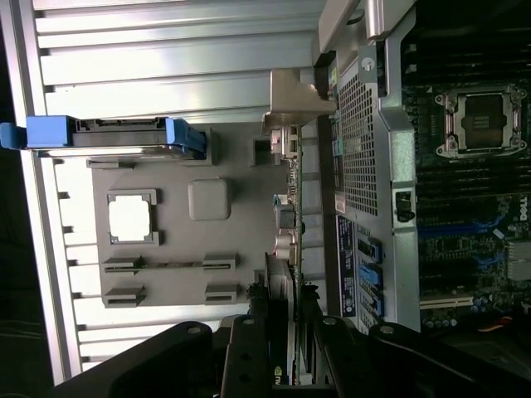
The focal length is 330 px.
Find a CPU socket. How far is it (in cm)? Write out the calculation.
Position in the image: (484, 116)
Edges: (445, 124), (520, 120)
Apparent size = sqrt((520 - 445)^2 + (124 - 120)^2) = 75 px
Real size: about 8.5 cm
Depth = focal length * real size / apparent size = 330 * 8.5 / 75 = 37.4 cm
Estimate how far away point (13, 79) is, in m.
0.361
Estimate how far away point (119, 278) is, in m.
0.375
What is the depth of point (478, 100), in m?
0.351
